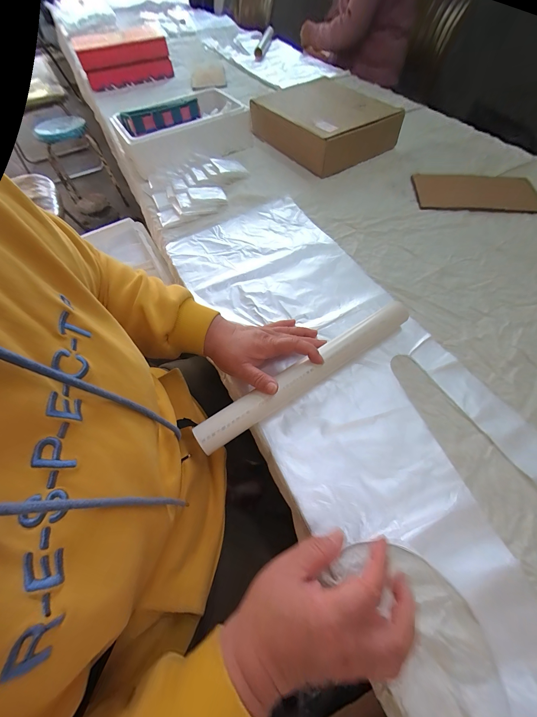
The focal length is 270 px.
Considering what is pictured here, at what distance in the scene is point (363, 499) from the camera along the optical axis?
0.31m

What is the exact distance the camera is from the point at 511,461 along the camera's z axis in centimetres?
32.7

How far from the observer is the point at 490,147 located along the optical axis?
2.160 ft

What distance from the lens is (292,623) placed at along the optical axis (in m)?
0.20

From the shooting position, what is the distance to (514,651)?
24.4cm

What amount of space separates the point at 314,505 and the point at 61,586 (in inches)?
9.42

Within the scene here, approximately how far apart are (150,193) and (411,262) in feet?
2.08

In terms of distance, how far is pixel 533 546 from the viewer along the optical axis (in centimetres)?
28.5

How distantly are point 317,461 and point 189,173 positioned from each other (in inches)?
27.51

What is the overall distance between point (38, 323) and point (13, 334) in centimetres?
1.9

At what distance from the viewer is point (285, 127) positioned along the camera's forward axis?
67.9cm

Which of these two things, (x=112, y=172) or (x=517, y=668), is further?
(x=112, y=172)

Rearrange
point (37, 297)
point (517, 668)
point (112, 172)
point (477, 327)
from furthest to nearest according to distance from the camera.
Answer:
point (112, 172) → point (477, 327) → point (517, 668) → point (37, 297)

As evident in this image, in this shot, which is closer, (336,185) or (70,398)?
(70,398)

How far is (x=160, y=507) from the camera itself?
9.23 inches

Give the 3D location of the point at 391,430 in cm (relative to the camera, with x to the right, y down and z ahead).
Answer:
(16.1, 9.5, 35.1)

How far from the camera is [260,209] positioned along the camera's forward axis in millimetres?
598

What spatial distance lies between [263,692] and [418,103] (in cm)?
128.9

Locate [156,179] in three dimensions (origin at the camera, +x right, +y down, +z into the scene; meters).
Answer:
(-0.270, -0.433, 0.648)

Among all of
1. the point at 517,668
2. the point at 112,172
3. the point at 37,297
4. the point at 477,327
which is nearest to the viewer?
the point at 37,297

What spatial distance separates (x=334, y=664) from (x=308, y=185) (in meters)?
0.78

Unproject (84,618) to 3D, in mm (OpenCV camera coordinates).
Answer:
(-106, 151, 155)

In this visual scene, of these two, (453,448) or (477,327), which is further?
(477,327)
